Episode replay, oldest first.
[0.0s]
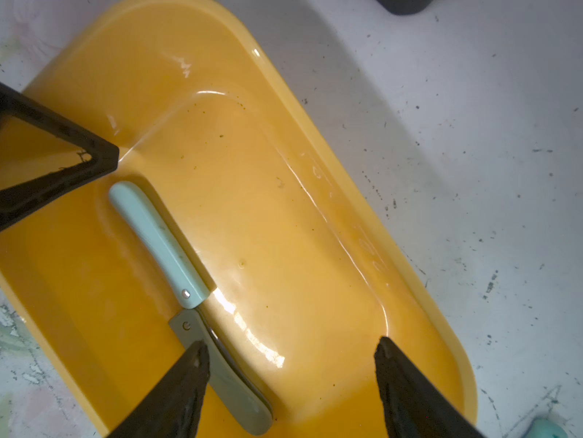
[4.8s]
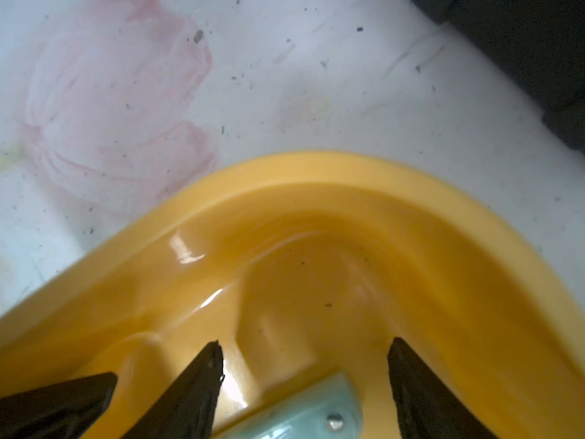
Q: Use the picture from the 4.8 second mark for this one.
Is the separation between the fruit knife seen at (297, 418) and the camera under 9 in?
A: Yes
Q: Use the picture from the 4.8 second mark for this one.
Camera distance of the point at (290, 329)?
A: 4.3 in
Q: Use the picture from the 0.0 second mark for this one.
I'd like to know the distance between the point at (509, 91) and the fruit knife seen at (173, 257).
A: 9.5 in
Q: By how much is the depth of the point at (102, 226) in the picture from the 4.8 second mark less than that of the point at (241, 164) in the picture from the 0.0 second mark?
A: 1.7 in
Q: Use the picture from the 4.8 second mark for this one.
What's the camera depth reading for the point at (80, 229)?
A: 5.0 in
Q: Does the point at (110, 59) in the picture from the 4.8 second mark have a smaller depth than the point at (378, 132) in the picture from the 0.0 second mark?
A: Yes
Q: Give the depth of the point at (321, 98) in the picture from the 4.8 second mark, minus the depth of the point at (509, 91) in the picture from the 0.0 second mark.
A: -1.7 in
